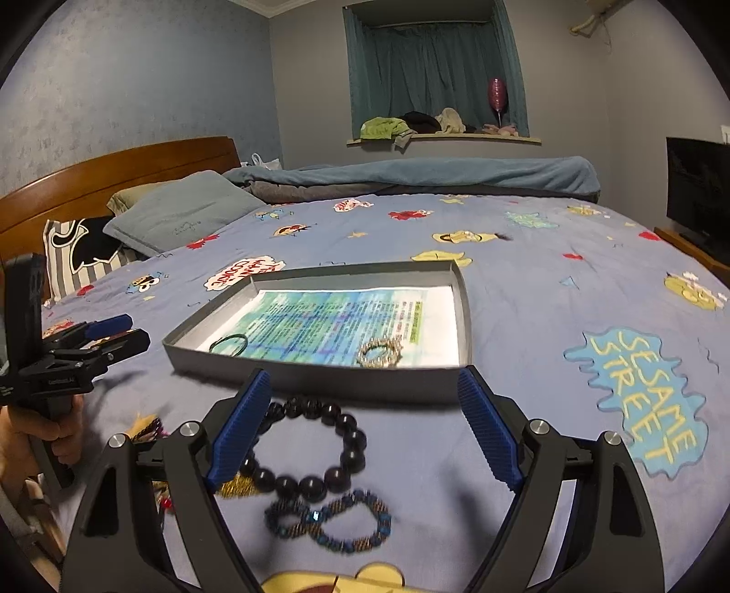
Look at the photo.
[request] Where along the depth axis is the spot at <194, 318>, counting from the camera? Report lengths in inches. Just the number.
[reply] 11.6
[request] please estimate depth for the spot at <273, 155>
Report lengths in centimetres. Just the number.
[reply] 215.4
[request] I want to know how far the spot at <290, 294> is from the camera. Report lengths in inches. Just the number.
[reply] 15.1
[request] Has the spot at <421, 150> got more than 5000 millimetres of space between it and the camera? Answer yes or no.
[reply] No.
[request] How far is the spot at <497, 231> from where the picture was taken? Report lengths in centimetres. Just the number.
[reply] 52.9
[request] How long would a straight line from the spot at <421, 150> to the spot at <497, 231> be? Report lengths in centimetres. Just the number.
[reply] 182.2
